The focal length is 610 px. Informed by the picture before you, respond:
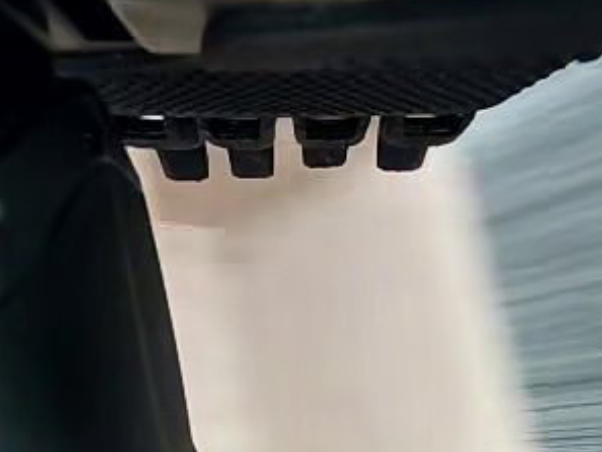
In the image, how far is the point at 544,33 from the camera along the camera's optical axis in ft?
0.203

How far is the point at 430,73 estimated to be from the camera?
7.4cm

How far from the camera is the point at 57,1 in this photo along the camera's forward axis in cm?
5.4

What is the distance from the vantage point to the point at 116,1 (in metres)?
0.054

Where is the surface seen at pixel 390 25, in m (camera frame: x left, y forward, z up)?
(-0.008, 0.059, 0.018)

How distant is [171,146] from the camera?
0.121 metres

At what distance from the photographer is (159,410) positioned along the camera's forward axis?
0.210 feet

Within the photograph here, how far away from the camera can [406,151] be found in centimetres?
13.8

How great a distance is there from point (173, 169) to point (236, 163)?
0.65 inches

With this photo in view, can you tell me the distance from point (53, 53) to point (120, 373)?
31 millimetres

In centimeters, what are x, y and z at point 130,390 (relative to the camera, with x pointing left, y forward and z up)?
(1.7, 5.9, -1.6)

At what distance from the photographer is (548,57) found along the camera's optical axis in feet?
0.219

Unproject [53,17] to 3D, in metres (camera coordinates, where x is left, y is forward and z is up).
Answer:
(0.021, 0.056, 0.018)

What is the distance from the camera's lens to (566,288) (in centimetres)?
62.3

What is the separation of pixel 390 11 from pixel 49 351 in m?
0.042
